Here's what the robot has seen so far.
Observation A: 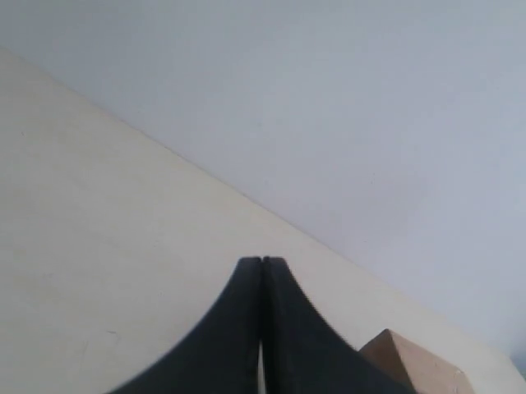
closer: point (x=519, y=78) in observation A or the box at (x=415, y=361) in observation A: the box at (x=415, y=361) in observation A
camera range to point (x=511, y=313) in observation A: 95.3 centimetres
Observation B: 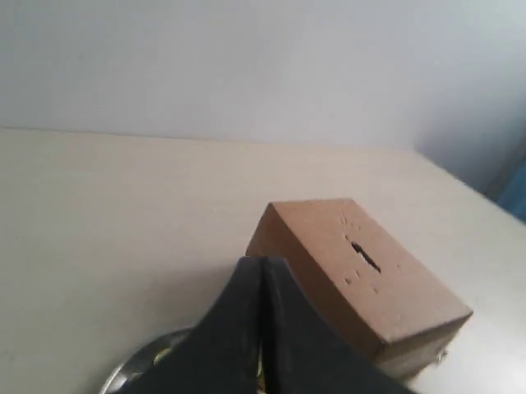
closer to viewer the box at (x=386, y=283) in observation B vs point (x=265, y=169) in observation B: the box at (x=386, y=283) in observation B
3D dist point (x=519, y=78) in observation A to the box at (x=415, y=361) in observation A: 51.0 centimetres
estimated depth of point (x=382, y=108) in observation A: 68.6 centimetres
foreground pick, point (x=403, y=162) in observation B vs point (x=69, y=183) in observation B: point (x=69, y=183) in observation B
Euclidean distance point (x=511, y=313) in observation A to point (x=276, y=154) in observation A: 70.3 centimetres
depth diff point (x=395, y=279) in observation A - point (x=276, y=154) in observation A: 16.6 centimetres
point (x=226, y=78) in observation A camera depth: 64.4 centimetres
